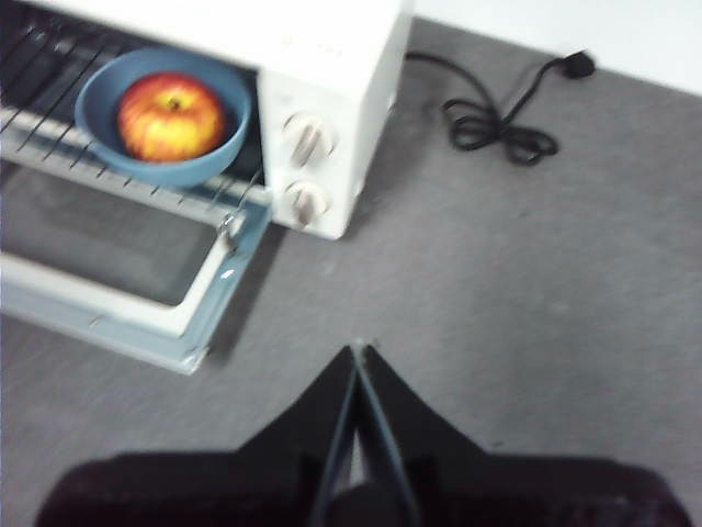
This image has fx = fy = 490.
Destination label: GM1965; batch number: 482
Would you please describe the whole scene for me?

A white toaster oven with its door open sits on a grey surface, and a blue bowl holding a red and yellow apple rests on its wire rack. A black power cord lies loosely coiled to the right of the oven. The dark fingers of a gripper are visible at the bottom of the view.

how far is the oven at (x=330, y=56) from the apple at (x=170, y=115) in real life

Around 0.128 metres.

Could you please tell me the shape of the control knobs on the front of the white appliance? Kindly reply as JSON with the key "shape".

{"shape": "round"}

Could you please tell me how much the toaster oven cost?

Sorry, the photo can't show that.

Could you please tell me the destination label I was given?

The destination label is GM1965.

